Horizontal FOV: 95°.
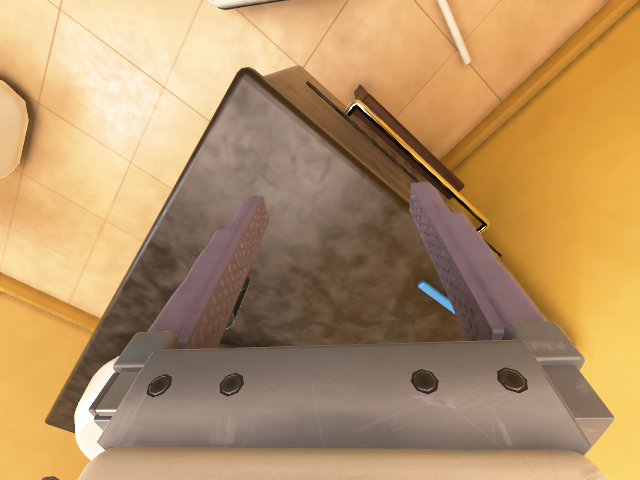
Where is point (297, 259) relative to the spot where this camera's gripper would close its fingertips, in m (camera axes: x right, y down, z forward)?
(-0.049, 0.055, 0.349)

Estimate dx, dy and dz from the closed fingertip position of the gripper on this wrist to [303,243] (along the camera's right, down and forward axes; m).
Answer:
(-0.037, 0.027, 0.330)

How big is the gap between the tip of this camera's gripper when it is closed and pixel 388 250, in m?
0.35

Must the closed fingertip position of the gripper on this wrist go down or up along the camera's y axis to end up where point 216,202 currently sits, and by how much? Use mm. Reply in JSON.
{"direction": "up", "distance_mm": 38}

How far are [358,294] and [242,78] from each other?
39.5 centimetres

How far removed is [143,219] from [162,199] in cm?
20.1

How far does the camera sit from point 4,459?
5.019ft

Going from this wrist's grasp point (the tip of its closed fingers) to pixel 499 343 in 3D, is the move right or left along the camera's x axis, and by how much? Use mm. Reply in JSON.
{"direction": "right", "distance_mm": 27}

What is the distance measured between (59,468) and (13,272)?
1.28 m

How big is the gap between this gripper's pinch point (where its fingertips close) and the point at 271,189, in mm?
297

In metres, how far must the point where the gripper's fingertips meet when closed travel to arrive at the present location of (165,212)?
0.41

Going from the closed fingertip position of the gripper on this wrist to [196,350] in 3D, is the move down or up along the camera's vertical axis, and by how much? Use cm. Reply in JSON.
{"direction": "down", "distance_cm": 4.6}

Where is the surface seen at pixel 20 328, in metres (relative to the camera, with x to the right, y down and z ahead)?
(-1.950, 0.576, 1.913)

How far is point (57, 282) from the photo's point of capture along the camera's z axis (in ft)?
6.65

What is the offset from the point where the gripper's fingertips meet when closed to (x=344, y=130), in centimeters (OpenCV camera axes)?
(3.9, -19.7, 41.8)

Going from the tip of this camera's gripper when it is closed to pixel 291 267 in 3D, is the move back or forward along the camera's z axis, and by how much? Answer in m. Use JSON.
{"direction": "forward", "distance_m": 0.360}

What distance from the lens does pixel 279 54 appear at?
1.24 metres

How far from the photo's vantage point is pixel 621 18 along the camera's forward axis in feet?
3.43

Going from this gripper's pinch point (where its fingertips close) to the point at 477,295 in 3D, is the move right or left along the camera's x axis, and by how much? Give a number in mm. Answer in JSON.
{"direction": "right", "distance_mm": 36}

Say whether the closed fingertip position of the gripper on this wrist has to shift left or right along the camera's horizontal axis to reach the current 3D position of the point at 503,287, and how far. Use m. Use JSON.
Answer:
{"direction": "right", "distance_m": 0.044}
